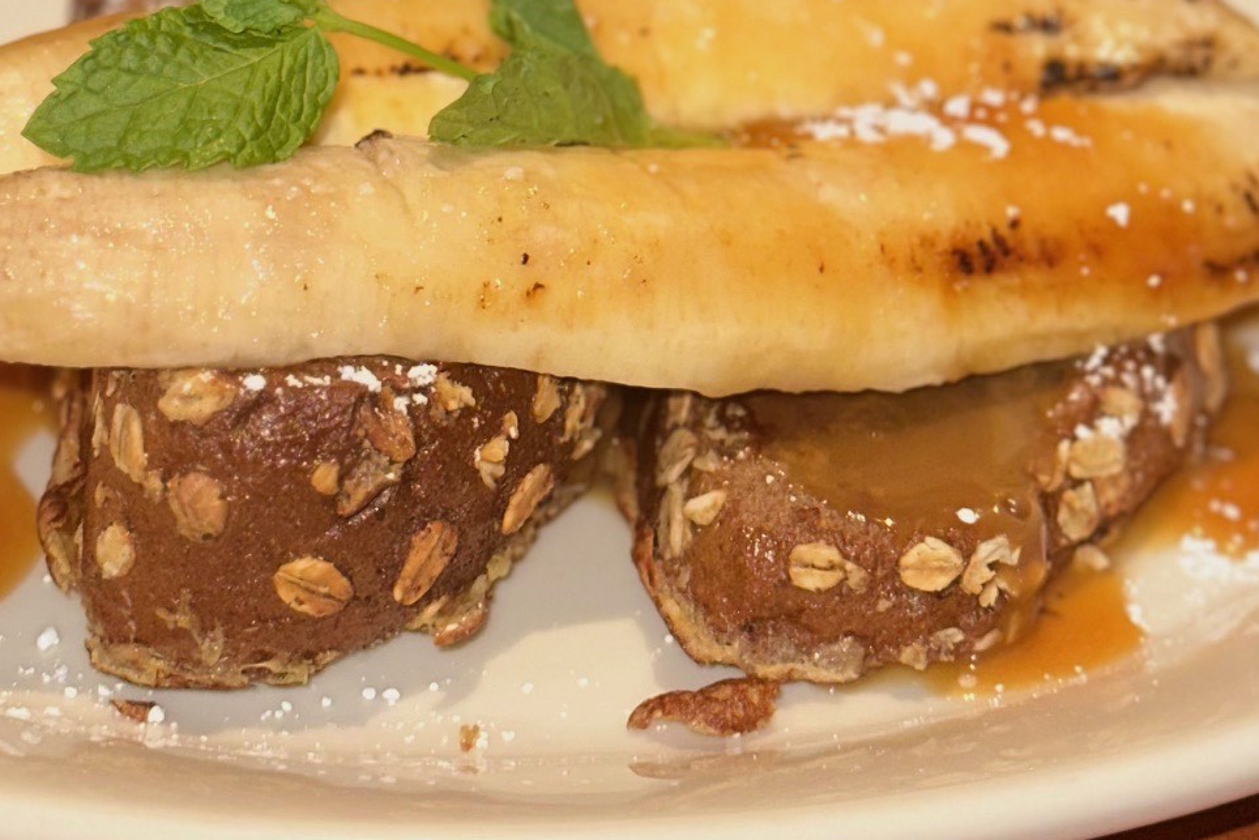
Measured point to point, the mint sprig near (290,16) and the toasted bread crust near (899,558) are 3 inches apart.
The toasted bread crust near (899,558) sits 16 inches from the camera.
